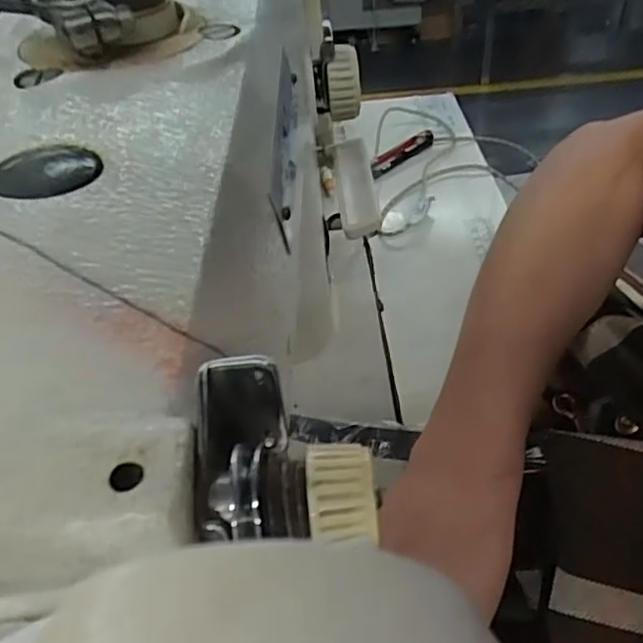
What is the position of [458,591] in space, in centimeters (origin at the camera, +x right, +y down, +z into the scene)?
(4.5, 8.9, 20.5)

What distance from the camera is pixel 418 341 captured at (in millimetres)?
399

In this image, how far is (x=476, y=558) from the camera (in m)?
0.21

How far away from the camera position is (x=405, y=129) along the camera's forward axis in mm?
599

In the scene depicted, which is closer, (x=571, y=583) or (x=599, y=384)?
(x=571, y=583)

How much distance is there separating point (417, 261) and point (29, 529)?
401 mm

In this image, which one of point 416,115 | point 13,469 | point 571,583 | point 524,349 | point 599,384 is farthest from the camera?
point 416,115

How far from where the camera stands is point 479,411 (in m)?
0.24

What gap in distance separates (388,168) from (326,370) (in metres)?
0.23

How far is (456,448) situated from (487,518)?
0.03 meters

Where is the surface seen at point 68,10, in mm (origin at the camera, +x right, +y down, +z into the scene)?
(-60, -74, 159)

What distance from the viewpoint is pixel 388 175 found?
53.8cm

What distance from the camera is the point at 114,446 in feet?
0.26

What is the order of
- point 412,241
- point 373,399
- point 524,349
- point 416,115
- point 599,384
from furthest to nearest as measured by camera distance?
1. point 416,115
2. point 412,241
3. point 373,399
4. point 599,384
5. point 524,349

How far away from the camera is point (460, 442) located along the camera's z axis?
0.756 ft

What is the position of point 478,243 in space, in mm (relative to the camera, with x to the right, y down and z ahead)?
(116, -57, 466)

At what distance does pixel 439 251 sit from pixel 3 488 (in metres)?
0.41

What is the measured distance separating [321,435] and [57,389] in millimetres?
227

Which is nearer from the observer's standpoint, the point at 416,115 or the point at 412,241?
the point at 412,241

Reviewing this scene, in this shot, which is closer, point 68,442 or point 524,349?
point 68,442

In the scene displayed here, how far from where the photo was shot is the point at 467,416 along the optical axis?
23.9 centimetres

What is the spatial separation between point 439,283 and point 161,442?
0.37 metres

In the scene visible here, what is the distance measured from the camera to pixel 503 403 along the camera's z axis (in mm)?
238
